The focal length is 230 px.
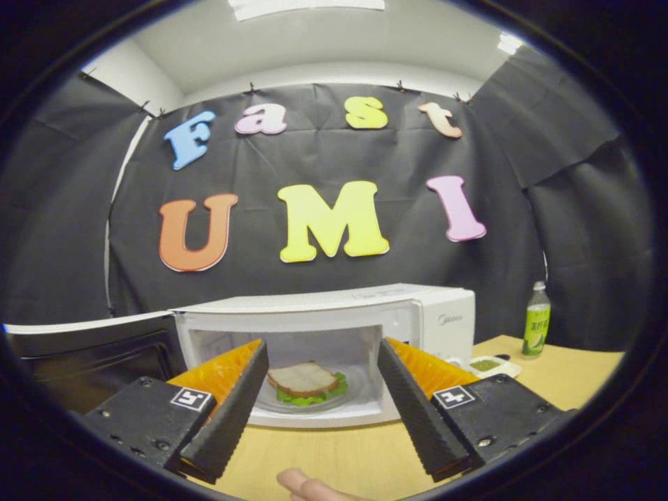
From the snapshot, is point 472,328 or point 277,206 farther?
point 277,206

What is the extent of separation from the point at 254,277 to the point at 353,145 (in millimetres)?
676

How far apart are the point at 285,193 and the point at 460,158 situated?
30.11 inches

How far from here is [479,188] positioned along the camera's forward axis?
2.452ft

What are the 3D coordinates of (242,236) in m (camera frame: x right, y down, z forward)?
(-0.300, -0.055, 0.689)

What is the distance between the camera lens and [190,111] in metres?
0.768

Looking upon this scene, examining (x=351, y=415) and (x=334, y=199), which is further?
(x=334, y=199)

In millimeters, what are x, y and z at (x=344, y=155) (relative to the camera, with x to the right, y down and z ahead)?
(48, -417, 793)

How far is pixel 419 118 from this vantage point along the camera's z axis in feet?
2.727

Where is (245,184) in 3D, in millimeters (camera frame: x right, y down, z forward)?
(-317, -277, 731)

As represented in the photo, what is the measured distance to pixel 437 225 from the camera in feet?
2.375

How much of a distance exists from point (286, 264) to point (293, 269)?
0.032 m

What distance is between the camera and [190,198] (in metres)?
0.693

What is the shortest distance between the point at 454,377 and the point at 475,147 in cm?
112.6

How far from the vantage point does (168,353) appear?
191 millimetres

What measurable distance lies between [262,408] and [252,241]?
561 mm

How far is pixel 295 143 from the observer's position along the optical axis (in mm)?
789

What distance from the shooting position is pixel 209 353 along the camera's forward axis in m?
0.281

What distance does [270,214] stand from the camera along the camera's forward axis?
72.1cm

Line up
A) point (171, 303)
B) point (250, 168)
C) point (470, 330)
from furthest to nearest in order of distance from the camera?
point (250, 168)
point (171, 303)
point (470, 330)

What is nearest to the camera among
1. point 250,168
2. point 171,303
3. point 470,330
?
point 470,330

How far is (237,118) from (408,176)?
801mm

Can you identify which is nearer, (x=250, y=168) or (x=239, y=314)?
(x=239, y=314)
